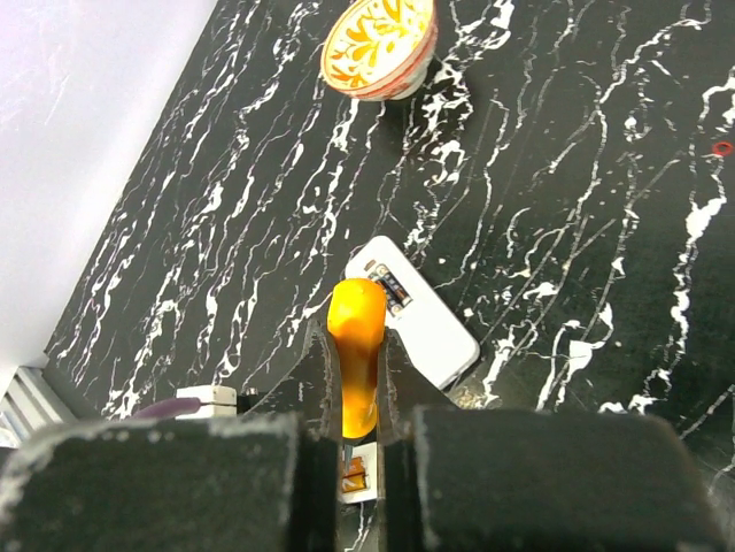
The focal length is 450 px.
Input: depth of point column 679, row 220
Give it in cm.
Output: 27.5 cm
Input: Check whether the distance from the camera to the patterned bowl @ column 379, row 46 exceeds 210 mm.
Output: Yes
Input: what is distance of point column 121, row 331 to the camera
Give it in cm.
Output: 56.6 cm
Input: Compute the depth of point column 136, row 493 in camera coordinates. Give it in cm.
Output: 3.3 cm
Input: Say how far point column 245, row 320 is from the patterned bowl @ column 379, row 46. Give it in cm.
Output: 30.1 cm
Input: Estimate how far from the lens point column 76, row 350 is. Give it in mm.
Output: 610 mm
